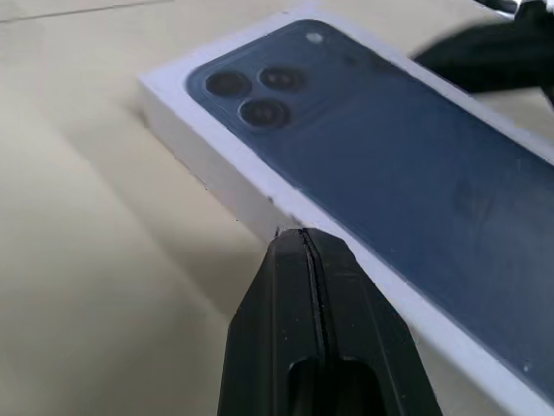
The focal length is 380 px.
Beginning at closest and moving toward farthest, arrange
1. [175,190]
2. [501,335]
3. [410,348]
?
1. [410,348]
2. [501,335]
3. [175,190]

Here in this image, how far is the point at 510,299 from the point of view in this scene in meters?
0.101

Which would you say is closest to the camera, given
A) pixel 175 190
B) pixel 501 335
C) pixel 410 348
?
pixel 410 348

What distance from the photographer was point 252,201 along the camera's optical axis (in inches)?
4.54

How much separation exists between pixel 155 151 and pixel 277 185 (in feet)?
0.214

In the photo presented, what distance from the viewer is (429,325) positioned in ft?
0.302

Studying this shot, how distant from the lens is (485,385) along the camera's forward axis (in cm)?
8.8

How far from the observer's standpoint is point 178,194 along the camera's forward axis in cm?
13.8

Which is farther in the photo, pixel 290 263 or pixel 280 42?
pixel 280 42

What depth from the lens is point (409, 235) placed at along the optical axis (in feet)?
0.346

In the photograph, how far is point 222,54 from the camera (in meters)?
0.143

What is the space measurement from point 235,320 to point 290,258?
0.016 metres

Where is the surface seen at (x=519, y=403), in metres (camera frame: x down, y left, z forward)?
(0.045, -0.056, 0.087)

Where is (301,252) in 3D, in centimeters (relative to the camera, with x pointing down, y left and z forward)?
(0.9, -0.5, 7.8)

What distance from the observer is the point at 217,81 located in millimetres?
133

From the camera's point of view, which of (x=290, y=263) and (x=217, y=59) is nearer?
(x=290, y=263)

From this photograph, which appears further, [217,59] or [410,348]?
[217,59]

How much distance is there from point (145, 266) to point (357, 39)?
0.124 meters

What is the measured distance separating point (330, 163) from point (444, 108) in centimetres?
6.1

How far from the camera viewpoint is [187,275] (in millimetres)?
118

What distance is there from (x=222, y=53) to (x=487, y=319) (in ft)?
0.405

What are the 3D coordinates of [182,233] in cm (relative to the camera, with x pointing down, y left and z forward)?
(0.9, 3.2, 12.8)

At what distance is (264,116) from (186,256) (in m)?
0.052
